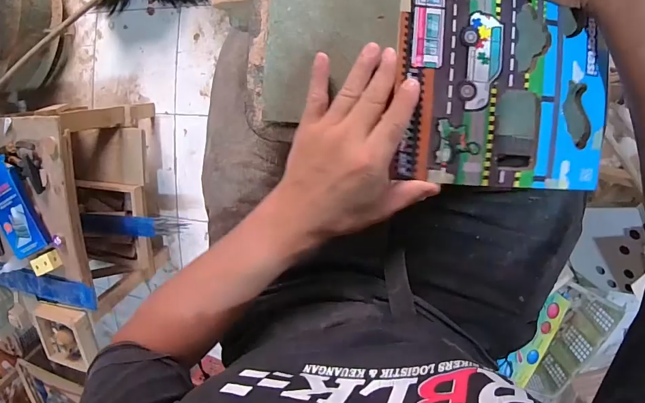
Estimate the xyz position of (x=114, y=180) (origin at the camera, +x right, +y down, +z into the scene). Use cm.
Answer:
(-54.2, -3.4, 100.0)

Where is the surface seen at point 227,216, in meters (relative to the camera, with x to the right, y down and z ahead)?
(-0.117, 0.020, 0.509)

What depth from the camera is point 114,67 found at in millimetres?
1089

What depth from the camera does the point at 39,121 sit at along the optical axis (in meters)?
0.624

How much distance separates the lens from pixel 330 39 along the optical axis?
365 millimetres

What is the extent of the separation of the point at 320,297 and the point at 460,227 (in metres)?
0.175

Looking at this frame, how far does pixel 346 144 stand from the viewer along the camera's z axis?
1.094ft

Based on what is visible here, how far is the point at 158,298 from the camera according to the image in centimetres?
37.4

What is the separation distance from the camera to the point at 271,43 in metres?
0.373

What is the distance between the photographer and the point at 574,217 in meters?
0.445

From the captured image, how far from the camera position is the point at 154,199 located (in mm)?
1183

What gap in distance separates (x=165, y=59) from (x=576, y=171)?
3.430 feet

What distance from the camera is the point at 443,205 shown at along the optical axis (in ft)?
1.533

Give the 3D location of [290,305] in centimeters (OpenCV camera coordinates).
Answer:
(-3.7, 11.7, 46.0)
